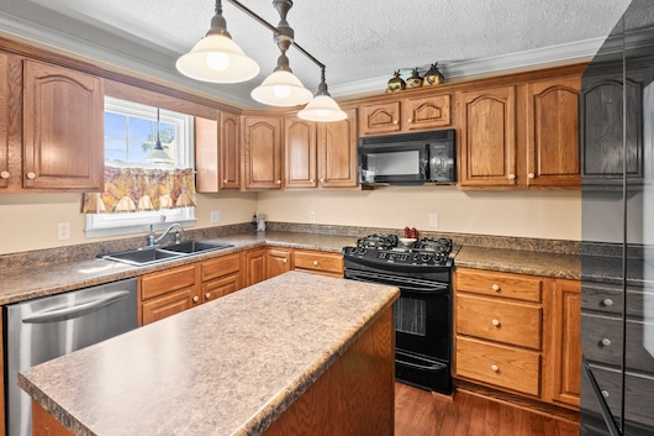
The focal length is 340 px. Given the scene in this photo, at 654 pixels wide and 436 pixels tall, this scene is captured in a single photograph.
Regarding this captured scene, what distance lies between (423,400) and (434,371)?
8.3 inches

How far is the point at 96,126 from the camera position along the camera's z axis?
2.18 metres

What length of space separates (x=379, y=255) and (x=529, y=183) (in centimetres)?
118

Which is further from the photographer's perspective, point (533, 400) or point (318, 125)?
point (318, 125)

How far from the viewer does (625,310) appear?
42.3 inches

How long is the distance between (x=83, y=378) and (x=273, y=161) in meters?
2.82

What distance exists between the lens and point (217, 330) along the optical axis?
1096mm

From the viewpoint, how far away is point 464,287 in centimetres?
244

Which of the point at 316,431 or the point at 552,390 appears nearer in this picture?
the point at 316,431

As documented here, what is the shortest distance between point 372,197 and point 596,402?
2.35 m

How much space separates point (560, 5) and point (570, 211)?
1419 millimetres

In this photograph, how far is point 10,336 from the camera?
1571 millimetres

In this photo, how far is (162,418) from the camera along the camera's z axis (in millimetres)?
666

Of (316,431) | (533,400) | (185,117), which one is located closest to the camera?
(316,431)

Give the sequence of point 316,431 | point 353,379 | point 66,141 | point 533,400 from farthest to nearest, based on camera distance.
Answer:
1. point 533,400
2. point 66,141
3. point 353,379
4. point 316,431

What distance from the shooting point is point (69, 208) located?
233 centimetres

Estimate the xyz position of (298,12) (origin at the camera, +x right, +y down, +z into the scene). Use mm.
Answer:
(-182, -1269, 2061)

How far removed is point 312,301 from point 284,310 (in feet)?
0.44

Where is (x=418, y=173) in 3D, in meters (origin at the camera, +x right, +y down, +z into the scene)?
(0.74, -0.37, 2.82)

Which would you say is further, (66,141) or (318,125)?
(318,125)

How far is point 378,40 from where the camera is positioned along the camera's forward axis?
8.09 feet

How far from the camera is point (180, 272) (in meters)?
2.42

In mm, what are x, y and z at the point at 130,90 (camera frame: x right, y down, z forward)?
(-1441, -930, 2396)
